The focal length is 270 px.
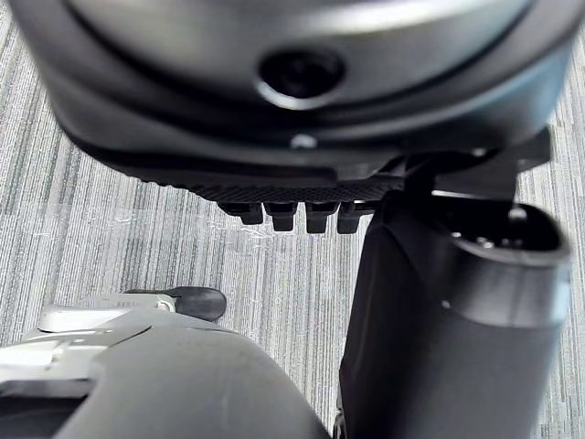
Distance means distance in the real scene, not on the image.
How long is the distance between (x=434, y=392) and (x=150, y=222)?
23.52 inches

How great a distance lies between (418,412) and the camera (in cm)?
4.4

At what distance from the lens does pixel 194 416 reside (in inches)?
2.68

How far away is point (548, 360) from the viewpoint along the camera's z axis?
0.146 feet

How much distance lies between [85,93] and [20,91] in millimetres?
739

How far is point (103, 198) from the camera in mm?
529

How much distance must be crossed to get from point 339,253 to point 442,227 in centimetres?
58.1

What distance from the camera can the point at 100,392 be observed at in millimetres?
74

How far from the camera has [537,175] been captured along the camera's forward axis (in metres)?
0.793

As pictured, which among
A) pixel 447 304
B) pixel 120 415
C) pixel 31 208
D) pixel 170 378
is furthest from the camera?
pixel 31 208

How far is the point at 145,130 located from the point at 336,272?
1.914 ft

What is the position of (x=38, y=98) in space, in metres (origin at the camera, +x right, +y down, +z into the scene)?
(-0.519, -0.268, 0.520)

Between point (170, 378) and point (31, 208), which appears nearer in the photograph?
point (170, 378)

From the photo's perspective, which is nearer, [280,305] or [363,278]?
[363,278]

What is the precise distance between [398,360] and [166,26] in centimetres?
6.3

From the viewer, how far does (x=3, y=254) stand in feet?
1.598

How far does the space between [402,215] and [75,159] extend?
677mm

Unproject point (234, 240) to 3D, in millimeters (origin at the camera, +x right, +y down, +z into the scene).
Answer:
(-148, 11, 569)

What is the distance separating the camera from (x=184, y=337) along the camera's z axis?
0.152m

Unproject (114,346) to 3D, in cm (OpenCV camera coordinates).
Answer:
(-8.8, 5.0, 12.6)

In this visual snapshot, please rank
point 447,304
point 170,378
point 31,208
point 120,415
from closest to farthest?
1. point 447,304
2. point 120,415
3. point 170,378
4. point 31,208

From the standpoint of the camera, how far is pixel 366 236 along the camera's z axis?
0.064 metres

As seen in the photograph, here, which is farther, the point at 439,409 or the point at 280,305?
the point at 280,305
